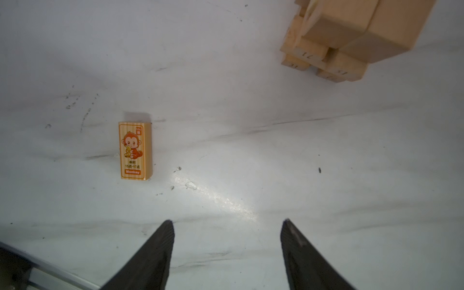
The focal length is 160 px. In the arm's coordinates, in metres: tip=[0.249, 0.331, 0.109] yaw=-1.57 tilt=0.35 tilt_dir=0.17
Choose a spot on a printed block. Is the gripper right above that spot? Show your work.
Printed block: pixel (134, 150)
Going straight down, the gripper lands at: (229, 173)
Error right in the picture ≈ -0.102 m
Error up in the picture ≈ 0.027 m
Picture right, in the arm's axes = (cos(yaw), sin(yaw)) = (cos(-1.57), sin(-1.57)) = (0.001, -1.000)
Picture up, in the arm's axes = (-sin(yaw), cos(yaw)) = (1.000, 0.001)
Move = error right * picture right + error up * picture up = -0.102 * (0.001, -1.000) + 0.027 * (1.000, 0.001) = (0.027, 0.102) m
Goal = tip + move = (0.249, 0.331) + (0.027, 0.102) = (0.276, 0.433) m
Length of the move = sqrt(0.027^2 + 0.102^2) = 0.106 m
Lined up (within 0.02 m)? 0.106 >= 0.02, so no
